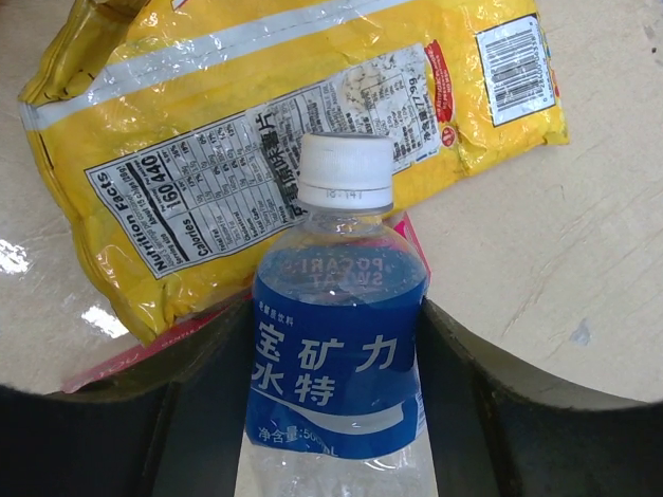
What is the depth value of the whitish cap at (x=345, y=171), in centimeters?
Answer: 12 centimeters
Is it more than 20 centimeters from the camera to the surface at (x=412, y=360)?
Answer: no
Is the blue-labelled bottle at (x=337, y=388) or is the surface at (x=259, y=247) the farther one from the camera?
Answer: the surface at (x=259, y=247)
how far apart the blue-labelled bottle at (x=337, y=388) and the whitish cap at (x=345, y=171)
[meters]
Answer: 0.07 meters
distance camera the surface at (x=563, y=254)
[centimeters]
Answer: 25 centimeters
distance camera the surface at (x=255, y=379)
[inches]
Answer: 6 inches
